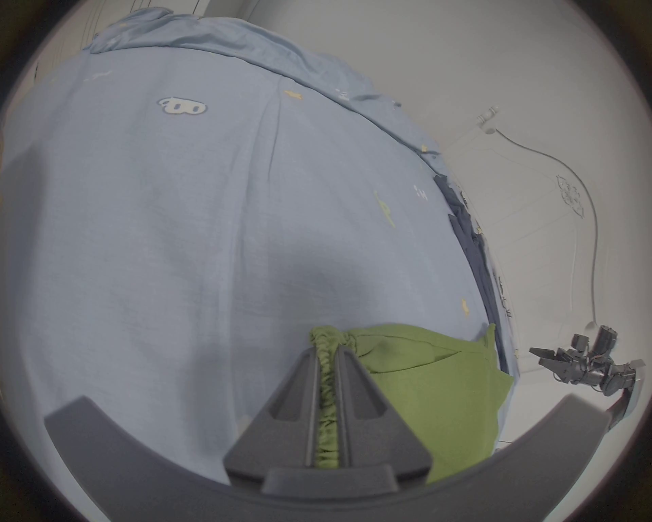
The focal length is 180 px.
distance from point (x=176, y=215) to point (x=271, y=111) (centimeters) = 18
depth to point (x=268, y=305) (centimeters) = 9
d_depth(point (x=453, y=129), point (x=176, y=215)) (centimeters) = 78
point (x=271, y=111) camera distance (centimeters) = 16
